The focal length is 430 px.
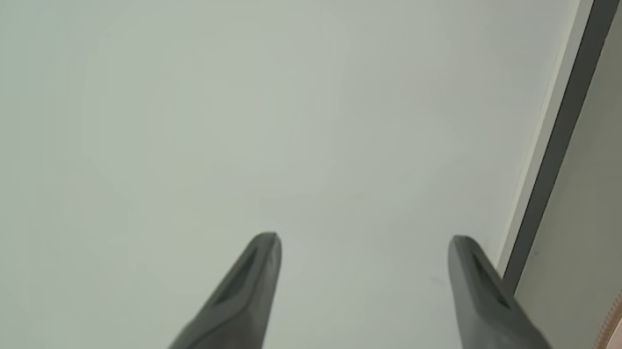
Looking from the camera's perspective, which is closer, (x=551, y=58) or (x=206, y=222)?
(x=551, y=58)

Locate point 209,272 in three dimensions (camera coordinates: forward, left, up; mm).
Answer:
(842, 194, -188)

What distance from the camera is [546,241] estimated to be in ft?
2.569

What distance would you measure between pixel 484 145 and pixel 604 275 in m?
0.291

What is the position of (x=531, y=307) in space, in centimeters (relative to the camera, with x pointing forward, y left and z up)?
(80.8, -45.0, -27.0)

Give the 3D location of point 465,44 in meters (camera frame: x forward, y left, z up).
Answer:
(0.654, -0.234, 0.200)

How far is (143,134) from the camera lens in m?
0.716

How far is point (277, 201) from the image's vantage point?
77.4 centimetres

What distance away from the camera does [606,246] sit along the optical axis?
0.615 m

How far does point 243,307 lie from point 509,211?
0.810 metres

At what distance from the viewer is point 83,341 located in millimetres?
913

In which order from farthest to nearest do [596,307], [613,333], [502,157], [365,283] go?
1. [365,283]
2. [502,157]
3. [596,307]
4. [613,333]

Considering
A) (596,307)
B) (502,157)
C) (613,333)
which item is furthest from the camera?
(502,157)

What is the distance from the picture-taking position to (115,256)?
0.820 m

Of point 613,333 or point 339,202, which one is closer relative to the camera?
point 613,333

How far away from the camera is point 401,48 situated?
65.8 centimetres

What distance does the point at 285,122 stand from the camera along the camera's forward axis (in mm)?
709

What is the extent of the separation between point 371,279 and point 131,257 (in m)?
0.453

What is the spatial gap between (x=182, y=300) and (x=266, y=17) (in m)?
0.559

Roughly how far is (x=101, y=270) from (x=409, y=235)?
1.897 feet

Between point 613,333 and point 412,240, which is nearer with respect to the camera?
point 613,333

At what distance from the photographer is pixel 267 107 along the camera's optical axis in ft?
2.291

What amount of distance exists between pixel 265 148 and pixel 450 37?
0.337 m
